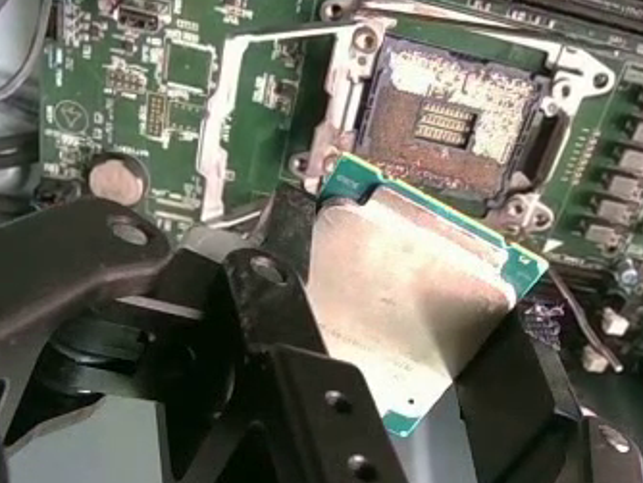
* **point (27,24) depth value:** 283 mm
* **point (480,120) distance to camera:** 274 mm
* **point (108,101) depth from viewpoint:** 282 mm
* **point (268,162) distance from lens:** 290 mm
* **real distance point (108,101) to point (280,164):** 65 mm
